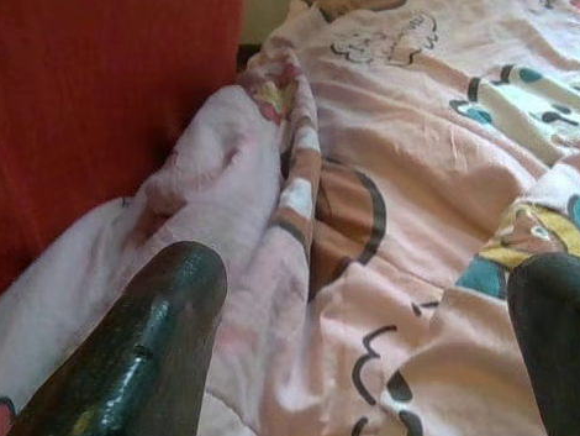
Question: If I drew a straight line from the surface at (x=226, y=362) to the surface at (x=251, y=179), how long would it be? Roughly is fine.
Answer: Close to 0.14 m.

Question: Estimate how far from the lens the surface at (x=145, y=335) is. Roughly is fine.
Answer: Roughly 0.07 m.

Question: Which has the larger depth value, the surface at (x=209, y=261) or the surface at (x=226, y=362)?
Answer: The surface at (x=226, y=362) is more distant.

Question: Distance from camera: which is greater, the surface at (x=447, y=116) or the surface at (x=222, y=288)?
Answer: The farther one is the surface at (x=447, y=116).

